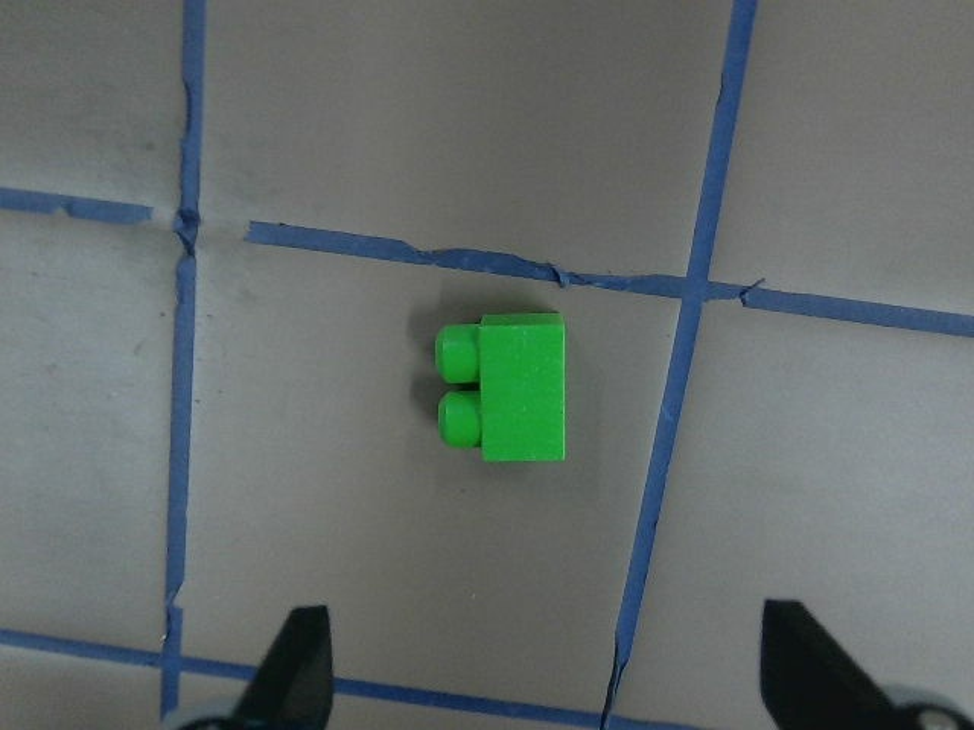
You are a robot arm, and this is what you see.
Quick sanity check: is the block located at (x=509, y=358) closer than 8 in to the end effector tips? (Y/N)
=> Y
